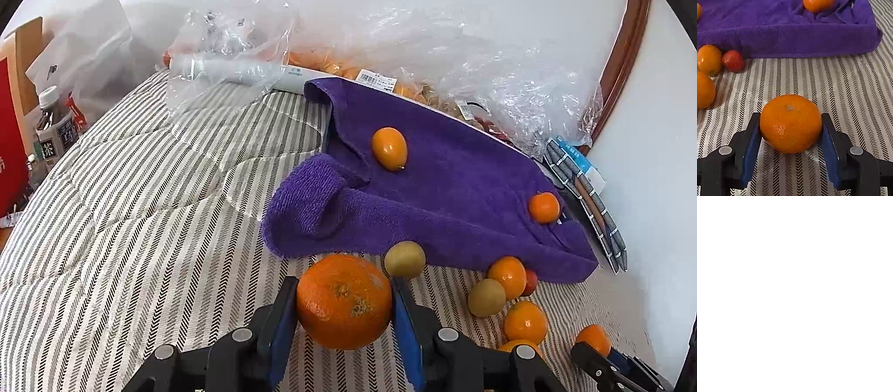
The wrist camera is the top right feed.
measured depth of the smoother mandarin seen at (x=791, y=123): 9.8 cm
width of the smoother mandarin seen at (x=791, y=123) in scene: 3.9 cm
